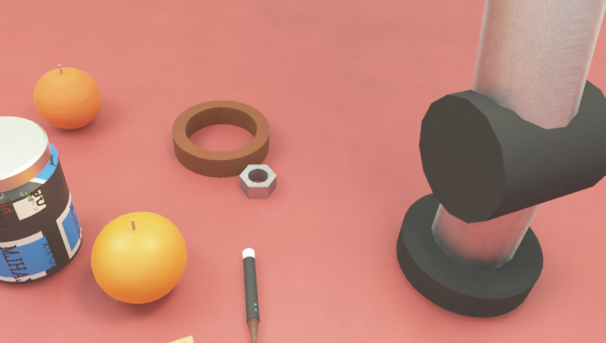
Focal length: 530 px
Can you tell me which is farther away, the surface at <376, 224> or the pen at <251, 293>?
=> the surface at <376, 224>
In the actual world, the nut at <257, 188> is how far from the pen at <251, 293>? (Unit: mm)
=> 117 mm
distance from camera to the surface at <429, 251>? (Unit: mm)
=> 449 mm
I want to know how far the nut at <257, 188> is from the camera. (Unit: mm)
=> 517 mm
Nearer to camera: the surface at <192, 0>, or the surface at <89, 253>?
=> the surface at <89, 253>
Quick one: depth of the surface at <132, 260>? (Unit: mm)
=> 389 mm
